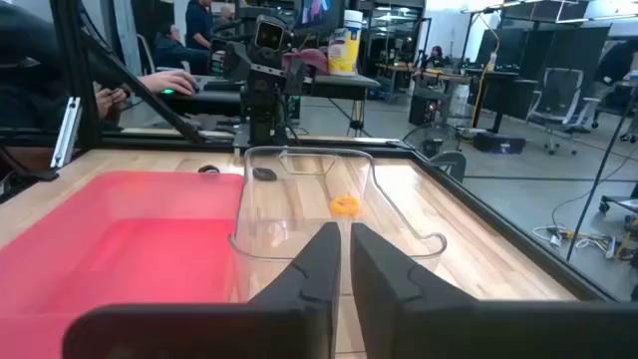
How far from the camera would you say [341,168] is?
0.697 metres

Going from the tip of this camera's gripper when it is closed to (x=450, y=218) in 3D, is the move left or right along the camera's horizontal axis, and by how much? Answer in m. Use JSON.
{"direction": "right", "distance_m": 0.208}

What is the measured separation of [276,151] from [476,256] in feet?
1.514

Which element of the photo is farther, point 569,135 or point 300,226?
point 569,135

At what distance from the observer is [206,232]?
0.430m

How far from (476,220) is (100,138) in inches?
29.98

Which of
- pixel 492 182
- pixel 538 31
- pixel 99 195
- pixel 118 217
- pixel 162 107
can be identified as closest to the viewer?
pixel 99 195

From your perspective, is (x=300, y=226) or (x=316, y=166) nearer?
(x=300, y=226)

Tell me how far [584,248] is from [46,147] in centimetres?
277.3

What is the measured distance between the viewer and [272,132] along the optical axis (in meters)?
0.750

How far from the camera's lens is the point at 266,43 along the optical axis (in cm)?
55.7

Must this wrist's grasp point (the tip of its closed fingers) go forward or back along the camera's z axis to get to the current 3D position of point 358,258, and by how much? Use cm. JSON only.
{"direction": "back", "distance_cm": 1.7}

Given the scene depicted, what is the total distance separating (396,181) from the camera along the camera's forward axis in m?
0.651

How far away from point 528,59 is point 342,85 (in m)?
4.020

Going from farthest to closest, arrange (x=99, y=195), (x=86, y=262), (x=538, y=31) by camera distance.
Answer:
(x=538, y=31), (x=99, y=195), (x=86, y=262)

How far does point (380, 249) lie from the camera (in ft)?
0.272

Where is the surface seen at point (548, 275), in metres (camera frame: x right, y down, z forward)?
(0.299, 0.121, 0.410)

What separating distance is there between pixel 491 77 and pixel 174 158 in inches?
168.16

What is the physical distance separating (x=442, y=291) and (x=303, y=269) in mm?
28

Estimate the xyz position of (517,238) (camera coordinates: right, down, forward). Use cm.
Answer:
(29.1, 8.2, 46.1)

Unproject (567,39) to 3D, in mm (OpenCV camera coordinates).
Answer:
(2921, -1651, 3698)

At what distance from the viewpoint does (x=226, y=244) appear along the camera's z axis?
16.10 inches

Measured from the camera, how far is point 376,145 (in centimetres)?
83.5

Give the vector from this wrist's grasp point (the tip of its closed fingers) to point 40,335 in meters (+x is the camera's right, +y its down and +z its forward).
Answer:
(-0.191, 0.082, 0.100)

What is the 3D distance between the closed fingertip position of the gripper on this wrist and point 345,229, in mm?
361

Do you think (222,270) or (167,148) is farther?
(167,148)

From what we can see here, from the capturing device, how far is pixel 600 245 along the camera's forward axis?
2117 millimetres
